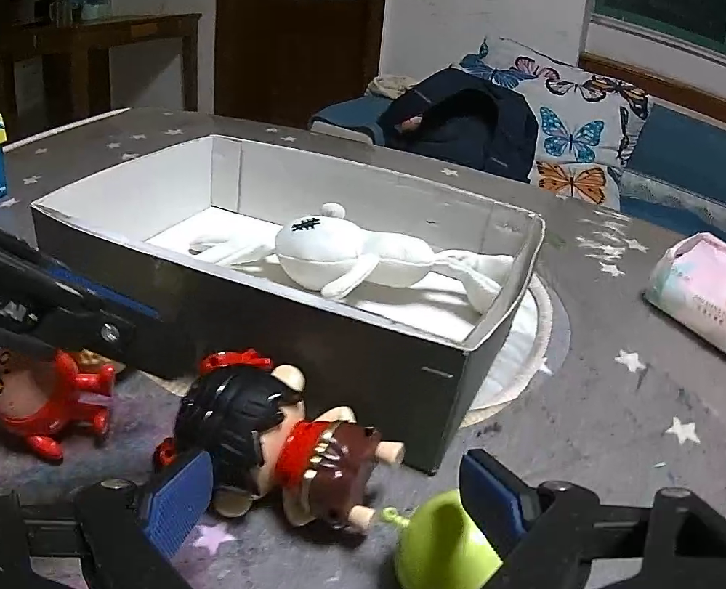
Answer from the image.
Prompt: Could you estimate how far the red round toy seen at <45, 399> is from the camera? Give it in cm.
Response: 20.8 cm

Prompt: What's the camera's distance to the green toy seen at <441, 551>? Give it in cm.
Response: 16.5 cm

Prompt: quick check: the grey open box seen at <336, 333> or the white plush rabbit seen at <336, 253> closer to cam?
Response: the grey open box

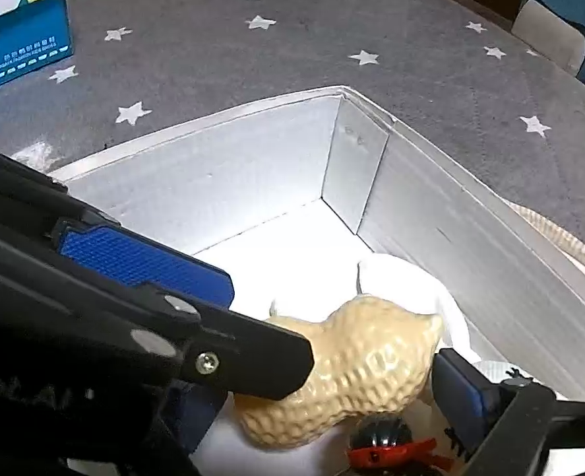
Prompt: Could you estimate how far the spot at <425, 118> is from the camera? Give it in cm.
Response: 31.7 cm

Prompt: What's the camera's distance to the peanut toy seen at <363, 371>? Give it in cm.
Response: 14.6 cm

Prompt: quick check: the spot at <343, 323> or the spot at <347, 185> closer to cam?
Response: the spot at <343, 323>

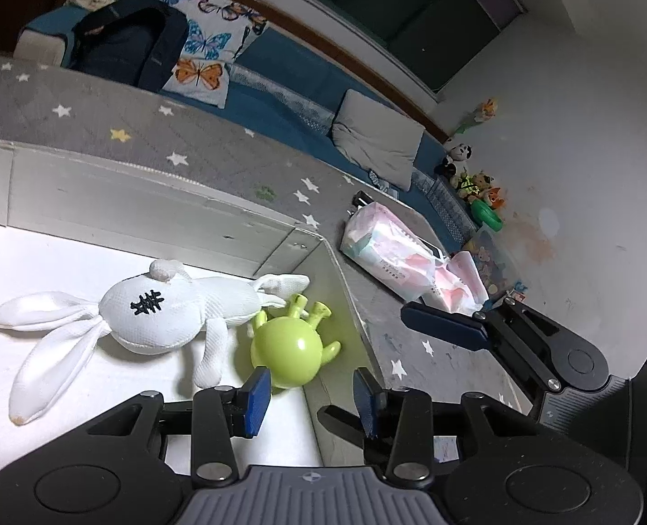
Prompt: Could you estimate how far the spot at <257, 349> is from the camera? Give it in cm.
Response: 21.2 cm

Prompt: What's the camera's distance to the white box seen at <139, 201>? Give it in cm.
Response: 19.6 cm

Prompt: quick check: the blue sofa seen at <289, 115> or the white plush rabbit seen at <148, 315> closer to cam?
Response: the white plush rabbit

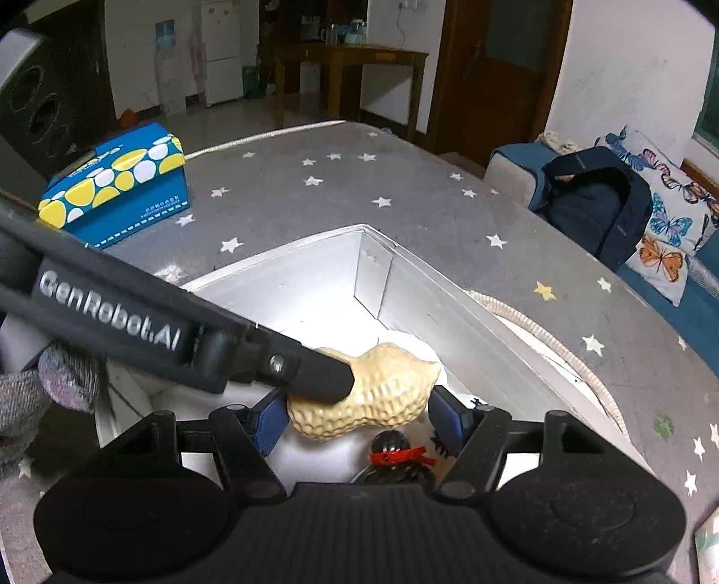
Prompt: Could you estimate how far the open white container seen at <315, 270> is from the camera? Give it in cm.
Response: 22.4 cm

Prompt: What's the camera's distance to the peanut toy seen at <366, 395>? Give it in cm.
Response: 13.1 cm

Prompt: quick check: the spot at <363, 119> or the spot at <391, 163> closer to cam?
Response: the spot at <391, 163>

